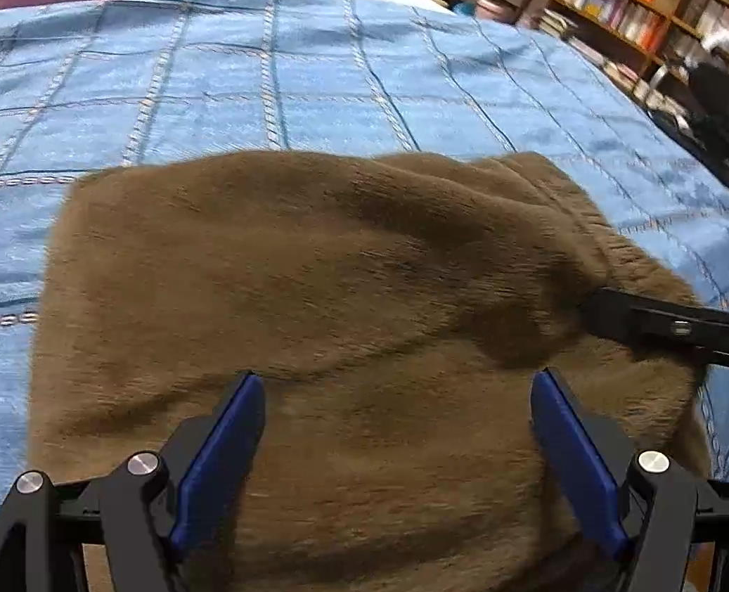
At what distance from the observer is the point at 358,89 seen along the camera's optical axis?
45.7 cm

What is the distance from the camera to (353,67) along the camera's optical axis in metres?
0.493

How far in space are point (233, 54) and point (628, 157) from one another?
0.556m

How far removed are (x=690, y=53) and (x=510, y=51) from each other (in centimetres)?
171.2

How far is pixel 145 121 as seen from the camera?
0.332 m

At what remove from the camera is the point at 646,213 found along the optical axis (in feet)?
1.376

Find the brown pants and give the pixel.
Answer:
[360, 330]

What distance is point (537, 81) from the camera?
2.010 feet

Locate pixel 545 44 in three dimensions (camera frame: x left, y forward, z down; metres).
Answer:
(-0.369, 0.729, -0.516)

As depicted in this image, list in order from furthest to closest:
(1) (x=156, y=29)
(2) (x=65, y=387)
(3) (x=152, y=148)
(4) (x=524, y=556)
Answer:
(1) (x=156, y=29) > (3) (x=152, y=148) > (2) (x=65, y=387) > (4) (x=524, y=556)

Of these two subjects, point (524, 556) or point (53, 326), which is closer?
point (524, 556)

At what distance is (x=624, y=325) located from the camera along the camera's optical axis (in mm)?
145

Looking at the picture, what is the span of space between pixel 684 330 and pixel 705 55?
2.248m

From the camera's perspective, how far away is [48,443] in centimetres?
11.2

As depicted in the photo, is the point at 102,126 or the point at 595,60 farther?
the point at 595,60

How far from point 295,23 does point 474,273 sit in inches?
21.40

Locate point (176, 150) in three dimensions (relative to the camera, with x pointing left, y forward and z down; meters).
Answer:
(0.155, 0.315, -0.115)

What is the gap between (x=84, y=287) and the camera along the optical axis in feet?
0.504
